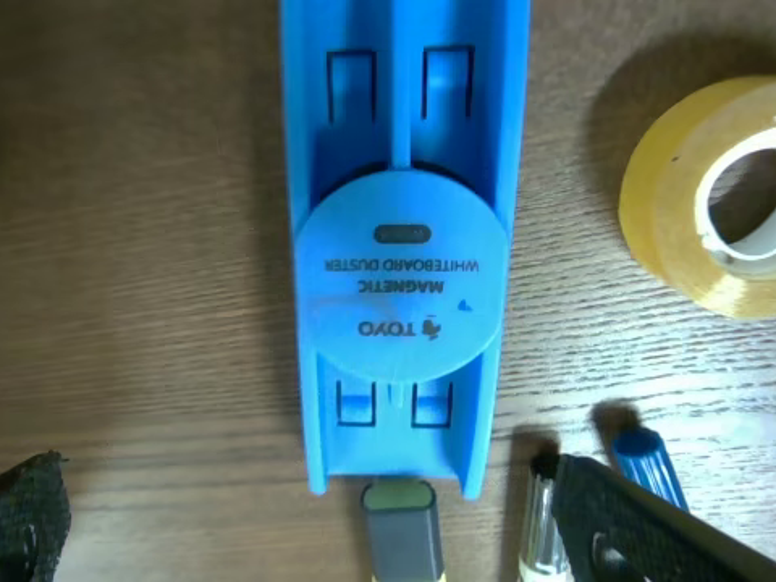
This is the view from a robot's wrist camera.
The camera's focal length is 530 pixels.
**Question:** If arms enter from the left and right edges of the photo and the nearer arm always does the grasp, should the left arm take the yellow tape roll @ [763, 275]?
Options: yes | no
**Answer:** no

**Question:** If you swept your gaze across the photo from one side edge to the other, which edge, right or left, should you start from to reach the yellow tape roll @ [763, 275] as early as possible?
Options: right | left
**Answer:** right

